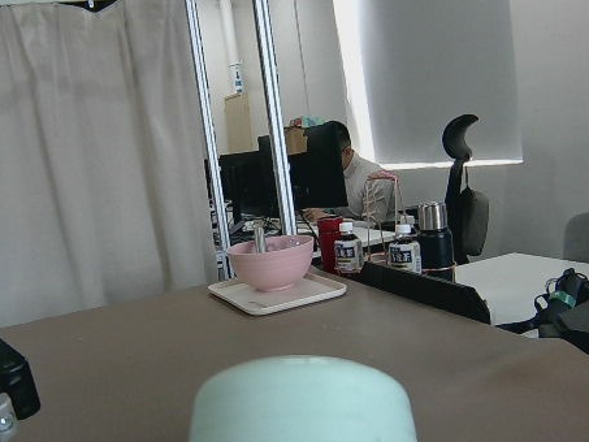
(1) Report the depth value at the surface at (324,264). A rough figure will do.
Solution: 148 cm
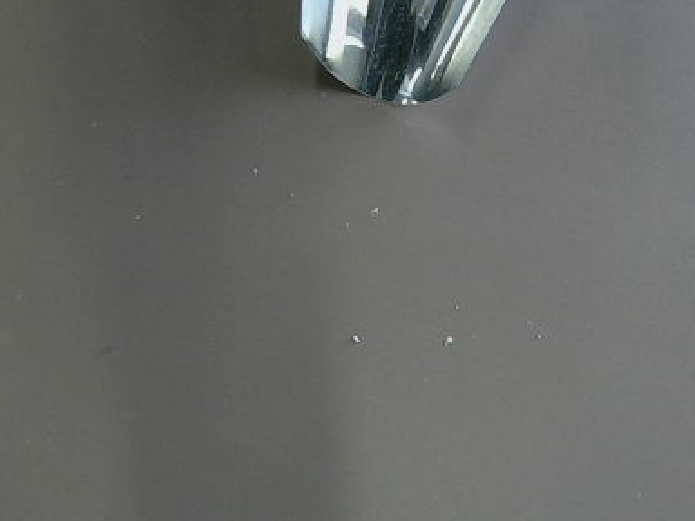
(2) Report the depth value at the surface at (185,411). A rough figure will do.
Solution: 37 cm
